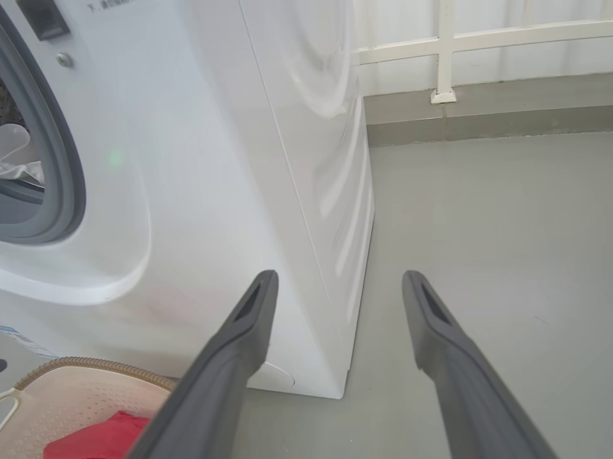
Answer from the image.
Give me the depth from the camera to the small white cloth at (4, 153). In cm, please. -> About 39.7 cm.
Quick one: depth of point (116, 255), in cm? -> 31.3 cm, roughly.
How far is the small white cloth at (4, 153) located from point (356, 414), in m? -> I'd say 0.552 m.
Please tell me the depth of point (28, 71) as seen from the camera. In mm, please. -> 205 mm.
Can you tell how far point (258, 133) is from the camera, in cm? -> Its depth is about 20.1 cm.
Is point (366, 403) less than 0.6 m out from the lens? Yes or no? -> Yes
